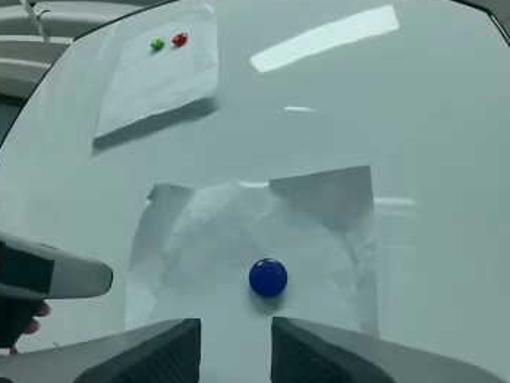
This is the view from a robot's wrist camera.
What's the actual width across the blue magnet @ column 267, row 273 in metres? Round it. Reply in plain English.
0.03 m or so.

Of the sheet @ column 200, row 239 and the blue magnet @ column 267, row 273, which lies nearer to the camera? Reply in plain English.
The blue magnet is closer to the camera.

